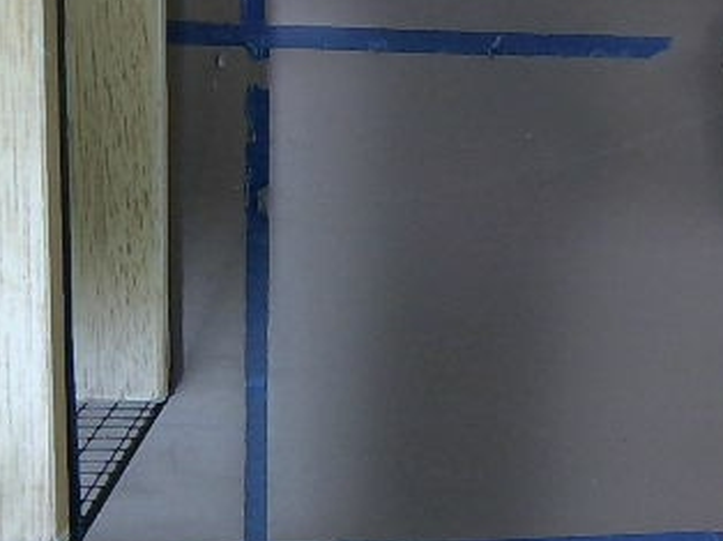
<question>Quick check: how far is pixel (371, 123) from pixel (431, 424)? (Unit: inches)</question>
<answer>5.6 in</answer>
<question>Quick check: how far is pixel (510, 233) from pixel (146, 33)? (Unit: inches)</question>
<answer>7.0 in</answer>
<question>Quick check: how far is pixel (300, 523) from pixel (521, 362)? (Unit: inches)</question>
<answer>5.0 in</answer>
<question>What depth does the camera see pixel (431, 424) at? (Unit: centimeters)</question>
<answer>50.2 cm</answer>
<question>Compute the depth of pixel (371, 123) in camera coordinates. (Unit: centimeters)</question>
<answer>47.6 cm</answer>
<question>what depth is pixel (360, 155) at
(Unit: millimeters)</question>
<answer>478 mm</answer>
